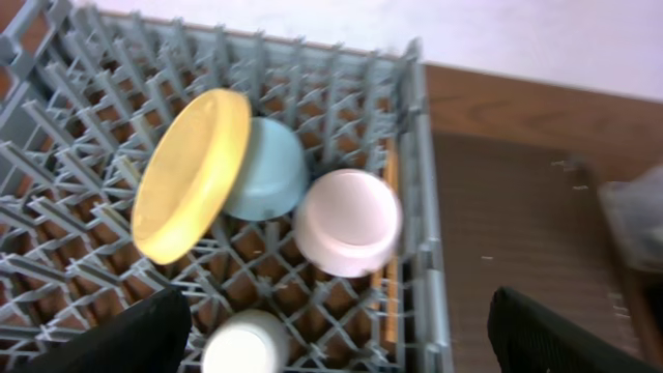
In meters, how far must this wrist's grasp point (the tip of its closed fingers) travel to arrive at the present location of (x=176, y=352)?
0.043

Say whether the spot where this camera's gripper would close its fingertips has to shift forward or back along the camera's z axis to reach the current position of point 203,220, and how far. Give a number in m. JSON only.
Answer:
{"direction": "forward", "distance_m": 0.169}

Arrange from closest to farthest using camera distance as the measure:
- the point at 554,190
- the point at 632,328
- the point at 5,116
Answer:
the point at 5,116
the point at 632,328
the point at 554,190

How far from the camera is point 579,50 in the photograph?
21.84 inches

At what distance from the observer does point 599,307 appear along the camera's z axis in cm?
43.0

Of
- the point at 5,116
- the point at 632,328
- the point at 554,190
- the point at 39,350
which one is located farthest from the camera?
the point at 554,190

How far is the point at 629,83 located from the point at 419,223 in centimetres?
55.9

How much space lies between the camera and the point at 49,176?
0.380 m

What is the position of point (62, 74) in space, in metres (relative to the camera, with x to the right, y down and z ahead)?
(-0.312, -0.130, 0.382)

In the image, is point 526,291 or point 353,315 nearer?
point 353,315

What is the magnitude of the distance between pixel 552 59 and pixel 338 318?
1.832ft

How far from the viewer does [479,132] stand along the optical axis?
539 millimetres

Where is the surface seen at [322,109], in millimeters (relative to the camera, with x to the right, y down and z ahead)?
(-17, -114, 496)

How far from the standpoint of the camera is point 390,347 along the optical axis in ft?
1.193

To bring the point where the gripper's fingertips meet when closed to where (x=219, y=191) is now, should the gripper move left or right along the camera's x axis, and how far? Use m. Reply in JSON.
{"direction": "left", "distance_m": 0.089}

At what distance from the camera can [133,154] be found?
0.416 meters

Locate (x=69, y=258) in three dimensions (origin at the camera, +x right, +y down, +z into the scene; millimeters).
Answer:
(-286, 77, 360)

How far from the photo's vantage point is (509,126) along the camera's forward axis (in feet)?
1.818

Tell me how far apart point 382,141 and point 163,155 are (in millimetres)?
287

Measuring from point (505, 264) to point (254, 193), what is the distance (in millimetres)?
333

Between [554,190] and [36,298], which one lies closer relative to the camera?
[36,298]

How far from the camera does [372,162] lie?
18.08 inches

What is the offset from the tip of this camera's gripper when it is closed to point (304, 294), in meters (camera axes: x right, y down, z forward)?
(-0.033, 0.088, 0.286)

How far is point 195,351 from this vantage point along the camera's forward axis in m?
0.333

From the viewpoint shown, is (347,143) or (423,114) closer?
(423,114)

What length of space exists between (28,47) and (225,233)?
332 mm

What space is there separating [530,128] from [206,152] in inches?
20.61
